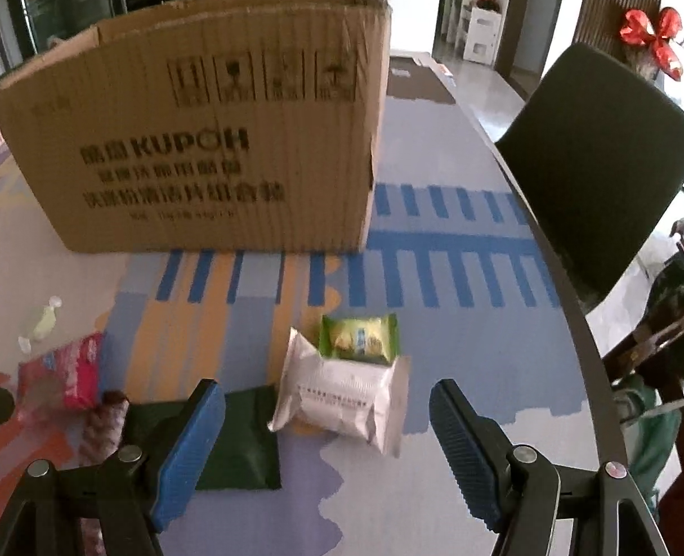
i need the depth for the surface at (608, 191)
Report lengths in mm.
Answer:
449
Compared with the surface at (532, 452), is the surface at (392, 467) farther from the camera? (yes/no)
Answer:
Yes
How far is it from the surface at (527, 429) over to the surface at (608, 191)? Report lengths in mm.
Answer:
509
